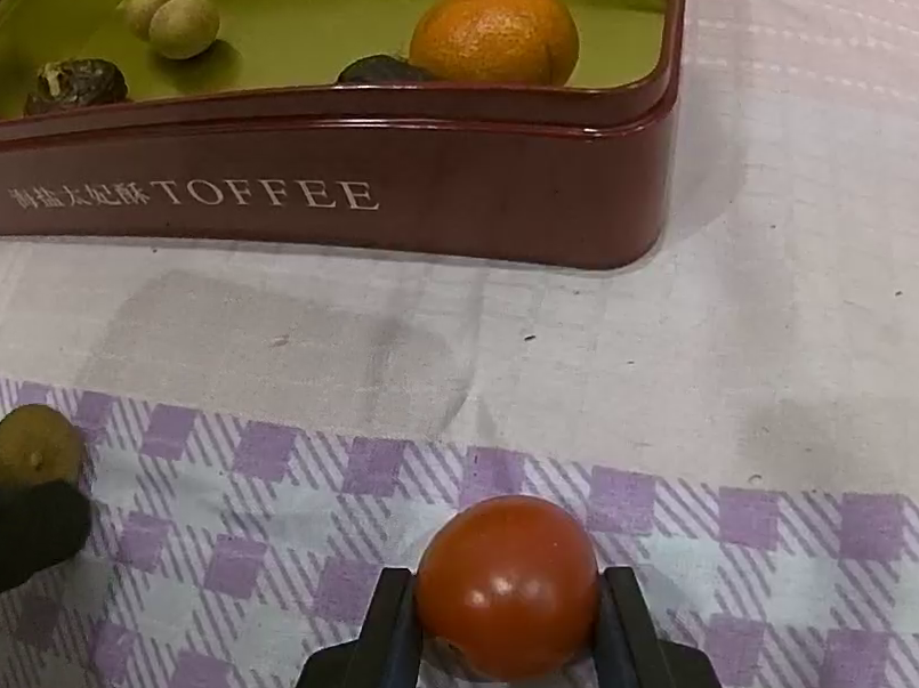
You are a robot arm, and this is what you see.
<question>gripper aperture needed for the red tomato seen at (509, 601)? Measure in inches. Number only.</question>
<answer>1.2</answer>
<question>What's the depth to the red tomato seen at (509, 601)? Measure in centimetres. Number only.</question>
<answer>10.4</answer>
